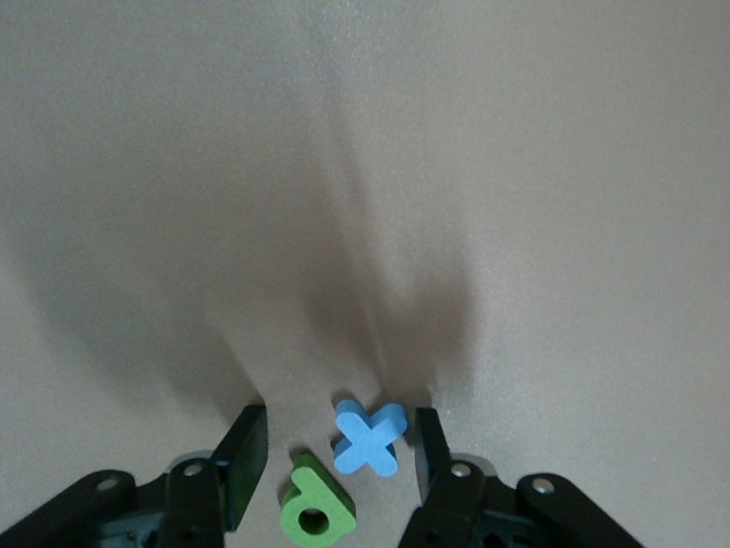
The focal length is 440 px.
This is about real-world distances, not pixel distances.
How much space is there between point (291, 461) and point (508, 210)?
11.1 cm

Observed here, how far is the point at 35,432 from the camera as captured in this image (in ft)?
0.481

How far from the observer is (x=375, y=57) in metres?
0.124

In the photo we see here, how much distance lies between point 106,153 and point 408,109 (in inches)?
3.48

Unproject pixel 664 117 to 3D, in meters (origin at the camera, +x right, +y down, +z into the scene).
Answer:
(0.089, -0.048, 0.131)

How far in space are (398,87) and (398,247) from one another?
1.82 inches

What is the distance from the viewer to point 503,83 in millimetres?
127

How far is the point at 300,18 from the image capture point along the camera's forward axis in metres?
0.121

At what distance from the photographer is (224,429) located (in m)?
0.150

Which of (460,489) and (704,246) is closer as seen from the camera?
(460,489)

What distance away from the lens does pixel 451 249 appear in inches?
5.43

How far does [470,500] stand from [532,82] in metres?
0.113

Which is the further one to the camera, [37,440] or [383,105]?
[37,440]

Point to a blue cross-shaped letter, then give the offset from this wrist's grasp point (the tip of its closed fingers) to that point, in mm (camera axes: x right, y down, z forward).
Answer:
(367, 436), offset (10, -10, -19)

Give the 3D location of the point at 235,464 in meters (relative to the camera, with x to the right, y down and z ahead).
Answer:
(-0.037, 0.052, 0.123)

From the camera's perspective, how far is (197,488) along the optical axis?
0.106 m

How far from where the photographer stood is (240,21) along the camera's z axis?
12.0cm

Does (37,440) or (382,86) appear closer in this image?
(382,86)
